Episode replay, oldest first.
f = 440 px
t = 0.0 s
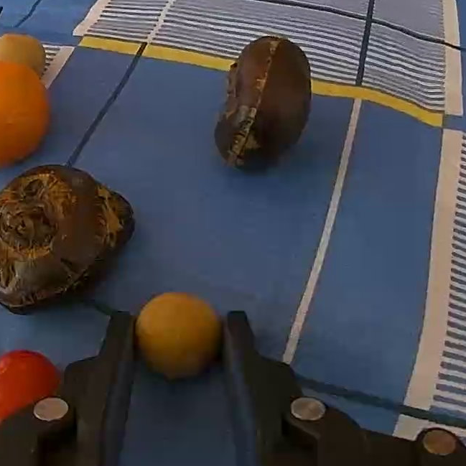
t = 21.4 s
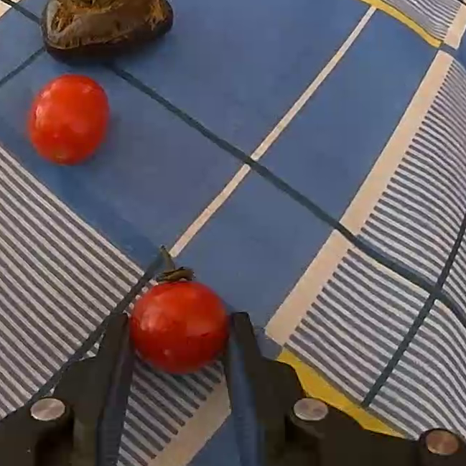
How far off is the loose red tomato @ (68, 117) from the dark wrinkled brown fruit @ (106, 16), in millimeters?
44
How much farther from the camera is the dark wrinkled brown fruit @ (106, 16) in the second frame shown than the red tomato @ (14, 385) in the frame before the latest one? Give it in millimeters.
43
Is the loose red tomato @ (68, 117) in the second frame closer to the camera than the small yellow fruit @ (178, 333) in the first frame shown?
nope
